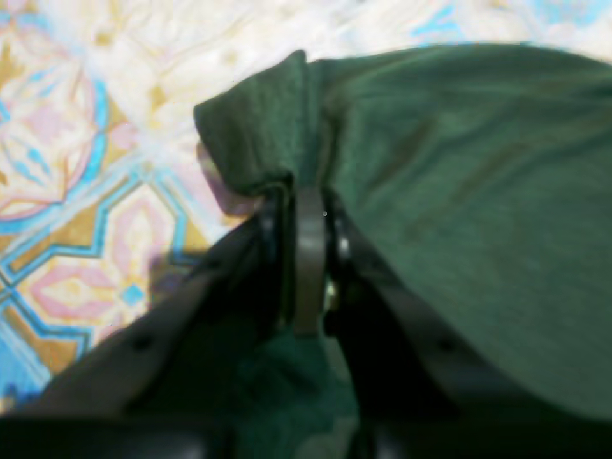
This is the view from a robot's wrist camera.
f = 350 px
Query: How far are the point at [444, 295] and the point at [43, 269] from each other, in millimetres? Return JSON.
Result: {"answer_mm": 168}
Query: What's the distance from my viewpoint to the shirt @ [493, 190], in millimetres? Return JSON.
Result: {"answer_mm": 158}
